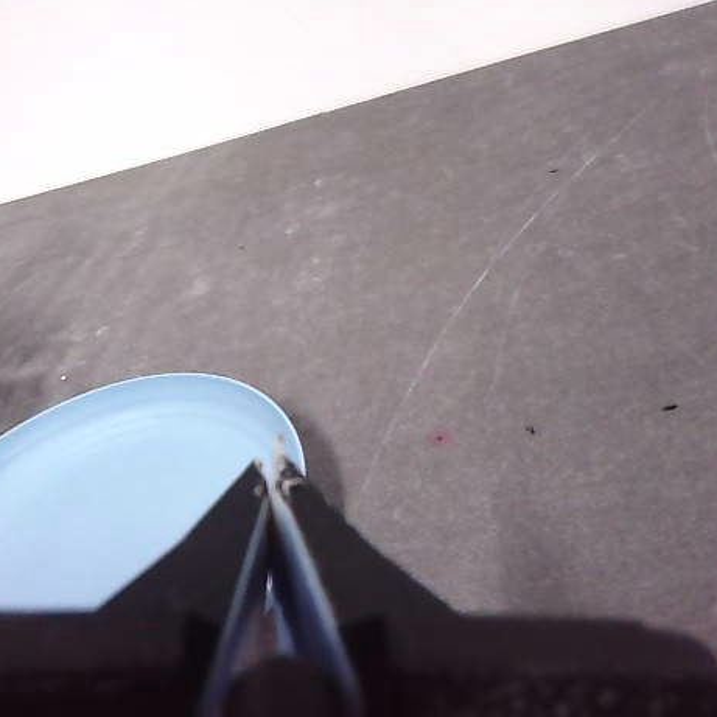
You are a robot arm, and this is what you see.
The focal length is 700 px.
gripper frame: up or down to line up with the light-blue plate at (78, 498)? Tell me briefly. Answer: You'd move down.
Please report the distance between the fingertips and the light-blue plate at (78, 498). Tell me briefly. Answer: The gap is 22.9 cm.
